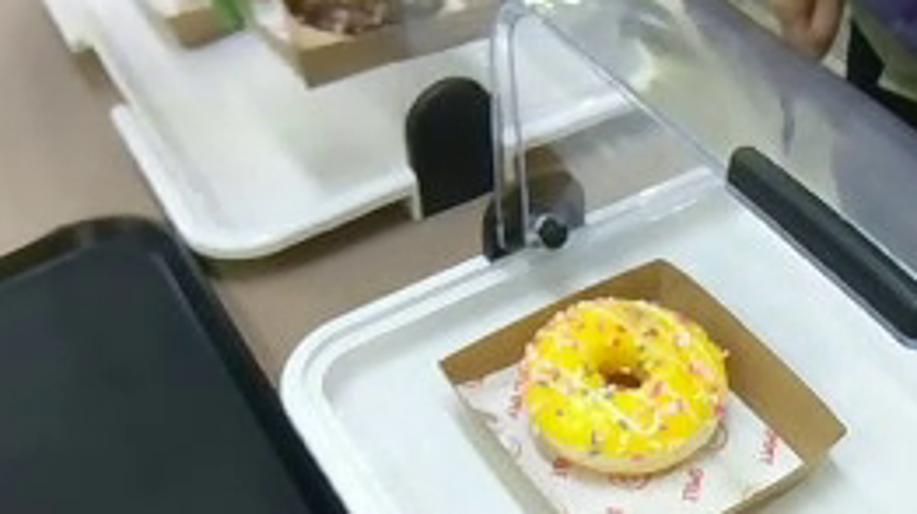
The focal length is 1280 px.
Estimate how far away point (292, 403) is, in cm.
60.1
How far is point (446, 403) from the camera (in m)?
0.618
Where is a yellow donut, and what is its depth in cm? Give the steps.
Pixel: (621, 379)
Edge pixels: (522, 370), (722, 403)
Apparent size = √((722 − 522)² + (403 − 370)²) = 203 px
True size ≈ 9.2 cm
Depth = focal length × true size ÷ apparent size = 1280 × 9.2 ÷ 203 = 58.0 cm
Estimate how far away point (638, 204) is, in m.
0.670
